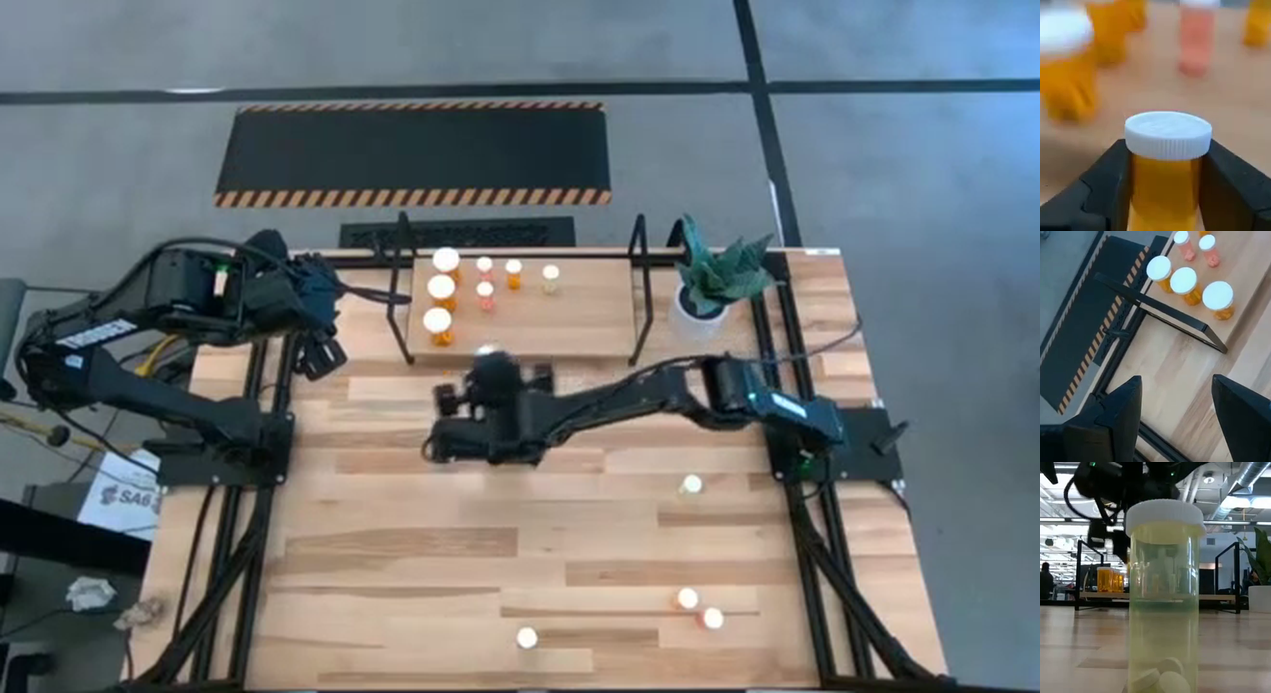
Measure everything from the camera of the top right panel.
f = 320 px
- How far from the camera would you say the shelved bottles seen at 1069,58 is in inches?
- 7.0 inches
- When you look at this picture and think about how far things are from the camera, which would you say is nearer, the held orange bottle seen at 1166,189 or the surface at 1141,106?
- The held orange bottle seen at 1166,189
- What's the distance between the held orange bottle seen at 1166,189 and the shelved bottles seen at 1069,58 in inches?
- 4.5 inches
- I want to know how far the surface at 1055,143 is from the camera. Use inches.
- 8.0 inches
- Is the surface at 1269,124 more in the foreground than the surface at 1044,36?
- No
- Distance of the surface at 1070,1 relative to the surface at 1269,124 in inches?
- 6.3 inches
